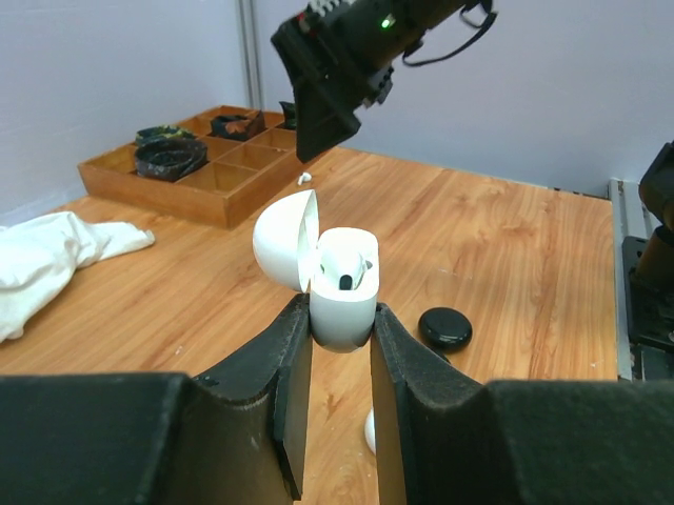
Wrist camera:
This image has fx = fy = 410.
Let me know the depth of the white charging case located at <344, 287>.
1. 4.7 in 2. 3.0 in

1

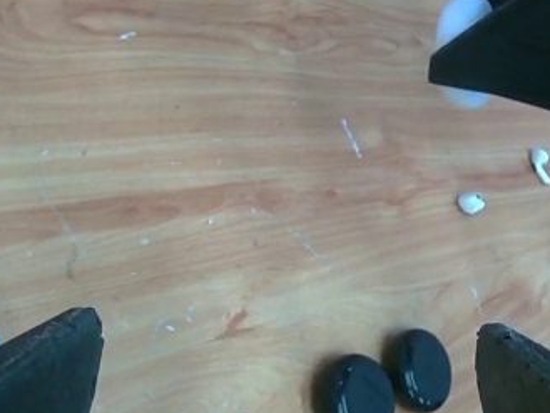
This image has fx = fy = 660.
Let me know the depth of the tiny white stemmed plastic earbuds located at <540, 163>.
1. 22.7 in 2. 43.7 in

1

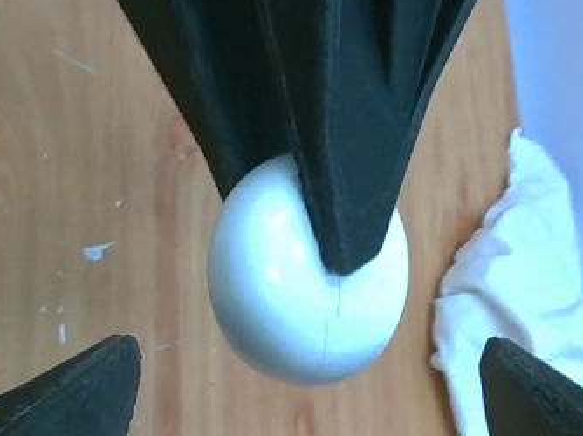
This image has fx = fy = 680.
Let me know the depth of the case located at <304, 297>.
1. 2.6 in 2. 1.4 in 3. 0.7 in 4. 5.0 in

4

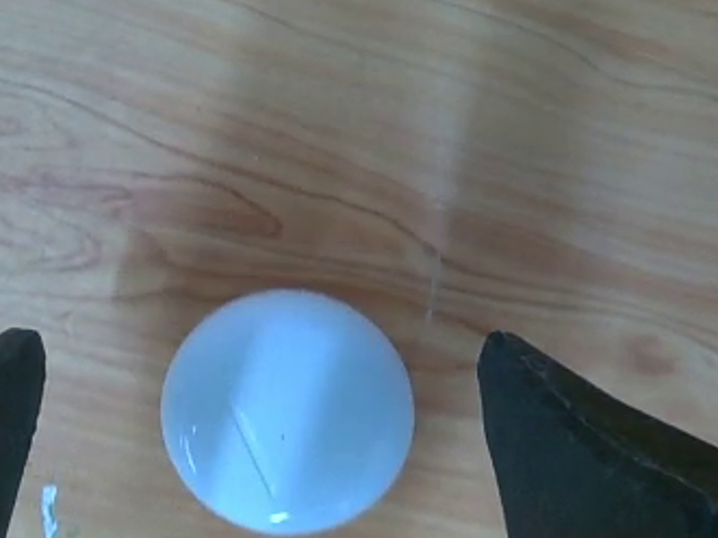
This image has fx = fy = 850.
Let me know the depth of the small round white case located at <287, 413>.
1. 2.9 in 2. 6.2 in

2

